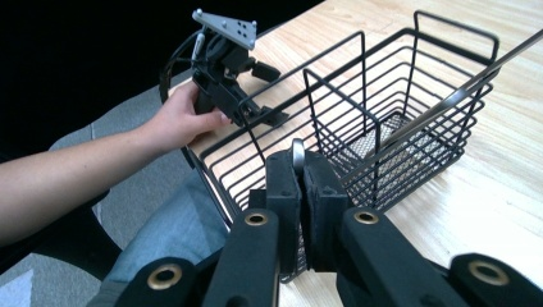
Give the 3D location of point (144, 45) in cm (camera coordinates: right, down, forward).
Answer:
(-56.5, -48.1, 123.2)

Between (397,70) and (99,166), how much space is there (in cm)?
40.5

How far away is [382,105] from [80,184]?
1.259 ft

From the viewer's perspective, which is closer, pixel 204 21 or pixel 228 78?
pixel 204 21

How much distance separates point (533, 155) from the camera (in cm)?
26.4

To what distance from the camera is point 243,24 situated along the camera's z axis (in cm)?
32.8

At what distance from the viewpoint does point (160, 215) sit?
45.4cm

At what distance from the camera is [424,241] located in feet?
0.808

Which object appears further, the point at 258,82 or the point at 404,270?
the point at 258,82

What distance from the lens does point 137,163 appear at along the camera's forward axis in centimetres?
35.8

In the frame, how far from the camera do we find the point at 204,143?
39.2cm

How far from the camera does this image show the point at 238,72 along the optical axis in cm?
37.6

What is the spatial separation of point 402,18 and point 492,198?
1.039ft

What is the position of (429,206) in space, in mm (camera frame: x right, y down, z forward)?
(150, 51, 262)

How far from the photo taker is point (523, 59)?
33.2cm

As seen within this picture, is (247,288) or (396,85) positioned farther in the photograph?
(396,85)

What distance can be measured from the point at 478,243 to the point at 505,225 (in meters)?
0.029
